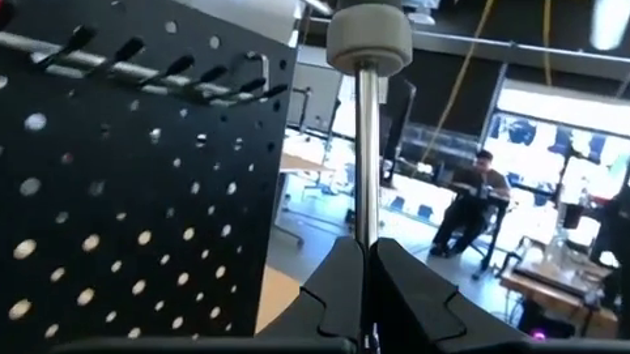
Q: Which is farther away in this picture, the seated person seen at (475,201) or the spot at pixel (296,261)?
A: The seated person seen at (475,201)
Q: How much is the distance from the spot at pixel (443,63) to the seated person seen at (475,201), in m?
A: About 1.654 m
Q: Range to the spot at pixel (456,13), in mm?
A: About 4803 mm
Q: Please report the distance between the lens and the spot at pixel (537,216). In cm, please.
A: About 412.9 cm
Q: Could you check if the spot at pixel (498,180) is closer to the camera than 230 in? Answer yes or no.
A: Yes
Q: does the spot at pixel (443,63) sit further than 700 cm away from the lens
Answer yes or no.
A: No
